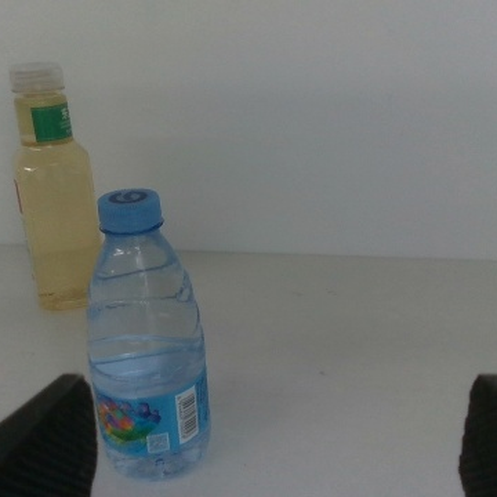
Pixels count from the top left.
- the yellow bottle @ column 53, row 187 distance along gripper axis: 0.392 meters
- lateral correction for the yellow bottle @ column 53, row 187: left
